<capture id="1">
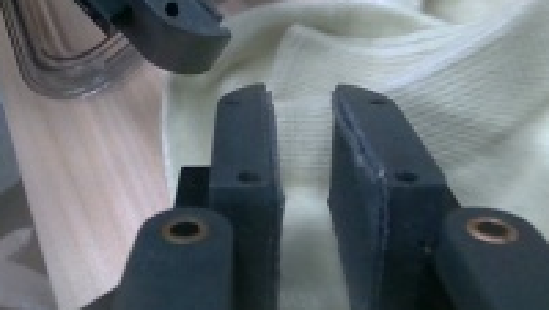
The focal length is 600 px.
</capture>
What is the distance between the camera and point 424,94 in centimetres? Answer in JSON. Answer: {"answer_cm": 10.7}
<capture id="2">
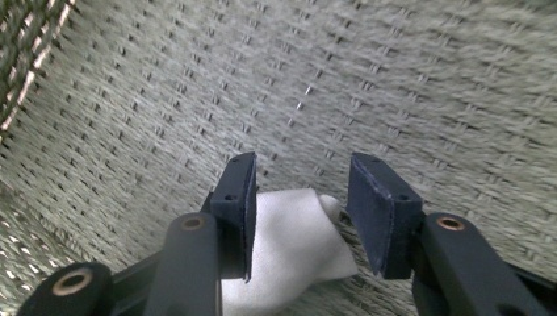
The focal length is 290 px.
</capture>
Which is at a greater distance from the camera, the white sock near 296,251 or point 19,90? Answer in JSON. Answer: {"answer": "point 19,90"}
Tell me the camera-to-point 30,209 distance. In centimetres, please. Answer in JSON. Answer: {"answer_cm": 20.0}
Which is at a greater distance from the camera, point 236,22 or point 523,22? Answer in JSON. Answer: {"answer": "point 236,22"}
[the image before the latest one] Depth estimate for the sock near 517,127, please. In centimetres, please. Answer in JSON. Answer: {"answer_cm": 10.2}
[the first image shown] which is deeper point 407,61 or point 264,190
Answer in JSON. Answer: {"answer": "point 407,61"}
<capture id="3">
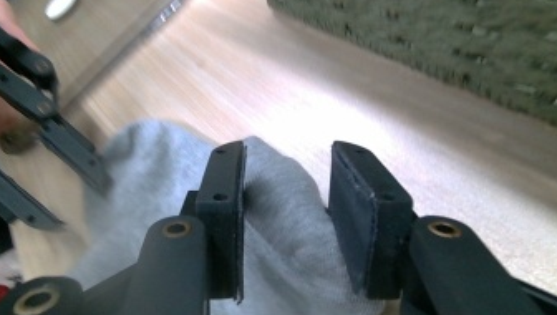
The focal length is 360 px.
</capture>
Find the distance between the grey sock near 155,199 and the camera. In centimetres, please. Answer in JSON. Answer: {"answer_cm": 16.9}
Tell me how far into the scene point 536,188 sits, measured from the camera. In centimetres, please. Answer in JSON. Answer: {"answer_cm": 11.3}
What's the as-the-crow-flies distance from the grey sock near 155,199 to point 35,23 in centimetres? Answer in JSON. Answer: {"answer_cm": 29.9}
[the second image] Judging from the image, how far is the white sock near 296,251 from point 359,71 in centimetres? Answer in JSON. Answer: {"answer_cm": 9.9}
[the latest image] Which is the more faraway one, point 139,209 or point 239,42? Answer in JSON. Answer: {"answer": "point 239,42"}
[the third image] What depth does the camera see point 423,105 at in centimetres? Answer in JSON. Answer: {"answer_cm": 14.0}
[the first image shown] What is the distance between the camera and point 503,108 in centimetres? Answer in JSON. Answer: {"answer_cm": 10.3}
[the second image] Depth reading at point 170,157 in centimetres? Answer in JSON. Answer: {"answer_cm": 17.7}
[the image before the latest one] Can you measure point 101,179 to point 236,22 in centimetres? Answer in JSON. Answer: {"answer_cm": 13.4}
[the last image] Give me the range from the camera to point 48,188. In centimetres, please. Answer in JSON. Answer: {"answer_cm": 21.2}
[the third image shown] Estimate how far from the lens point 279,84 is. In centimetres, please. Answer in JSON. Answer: {"answer_cm": 17.4}
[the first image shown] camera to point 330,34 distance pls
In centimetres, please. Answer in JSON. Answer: {"answer_cm": 13.5}
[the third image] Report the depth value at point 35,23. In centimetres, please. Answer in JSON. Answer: {"answer_cm": 34.3}
